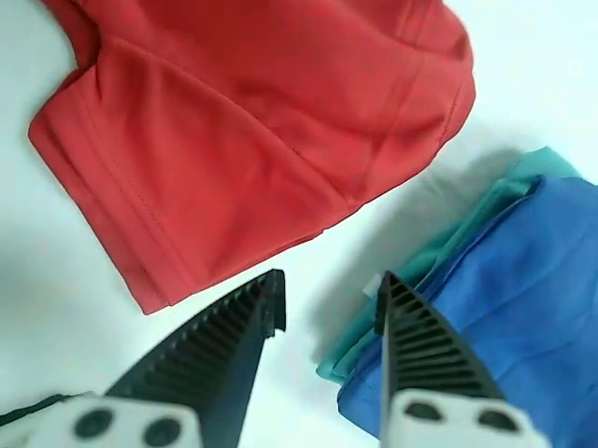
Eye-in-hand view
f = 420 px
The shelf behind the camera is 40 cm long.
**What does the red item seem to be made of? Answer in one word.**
Fabric

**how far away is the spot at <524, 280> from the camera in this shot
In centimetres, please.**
approx. 19.0 cm

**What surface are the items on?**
They are lying on a plain white surface.

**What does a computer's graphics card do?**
A graphics card processes and produces the images shown on the screen.

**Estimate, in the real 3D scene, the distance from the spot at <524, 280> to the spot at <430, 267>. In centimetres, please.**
approx. 4.3 cm

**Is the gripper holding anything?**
No, there is nothing between the gripper's fingers.

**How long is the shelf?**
The shelf is 40 cm long.

